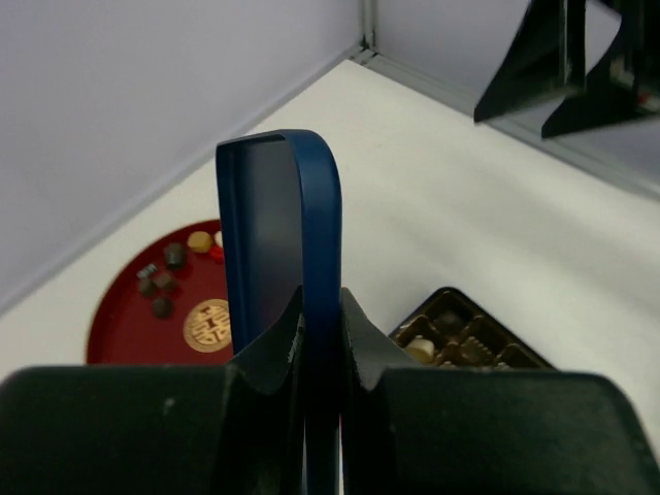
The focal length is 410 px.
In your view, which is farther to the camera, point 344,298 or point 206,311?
point 206,311

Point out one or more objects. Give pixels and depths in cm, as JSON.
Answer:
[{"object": "dark brown compartment tray", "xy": [466, 334], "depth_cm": 44.1}, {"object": "red plate", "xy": [125, 323], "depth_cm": 52.1}, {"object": "navy blue lid", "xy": [310, 228], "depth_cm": 11.2}]

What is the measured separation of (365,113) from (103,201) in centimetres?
43.7

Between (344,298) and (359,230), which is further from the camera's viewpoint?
(359,230)

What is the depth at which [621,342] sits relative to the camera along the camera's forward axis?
1.475 ft

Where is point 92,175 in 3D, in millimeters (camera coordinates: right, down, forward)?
(-332, -103, 558)

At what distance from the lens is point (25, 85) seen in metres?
0.446

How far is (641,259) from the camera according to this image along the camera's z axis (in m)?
0.499

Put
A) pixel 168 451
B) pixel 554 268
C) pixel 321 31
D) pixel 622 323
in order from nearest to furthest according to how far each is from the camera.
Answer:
pixel 168 451, pixel 622 323, pixel 554 268, pixel 321 31

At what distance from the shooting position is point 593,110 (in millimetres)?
302

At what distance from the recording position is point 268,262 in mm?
219

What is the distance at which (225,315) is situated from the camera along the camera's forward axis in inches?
20.15

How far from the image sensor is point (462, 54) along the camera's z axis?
70.7cm

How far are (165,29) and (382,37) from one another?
0.452 m

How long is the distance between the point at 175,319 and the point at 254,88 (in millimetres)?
409

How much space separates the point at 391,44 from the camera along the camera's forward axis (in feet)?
2.648

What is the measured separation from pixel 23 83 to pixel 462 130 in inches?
23.14

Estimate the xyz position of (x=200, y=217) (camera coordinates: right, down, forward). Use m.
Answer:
(-0.196, -0.049, 0.607)
